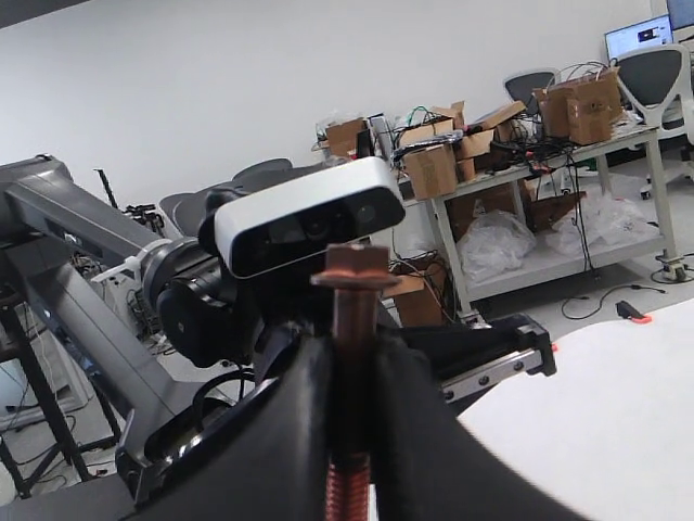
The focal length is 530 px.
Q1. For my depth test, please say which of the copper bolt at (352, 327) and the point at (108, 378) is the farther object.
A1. point at (108, 378)

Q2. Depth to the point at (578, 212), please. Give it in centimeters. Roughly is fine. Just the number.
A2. 255

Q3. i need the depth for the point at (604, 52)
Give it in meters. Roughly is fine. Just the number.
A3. 3.63

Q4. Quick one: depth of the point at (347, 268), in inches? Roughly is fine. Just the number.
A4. 4

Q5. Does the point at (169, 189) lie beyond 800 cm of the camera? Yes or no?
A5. No.

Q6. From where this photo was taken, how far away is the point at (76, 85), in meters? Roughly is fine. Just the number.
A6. 3.53

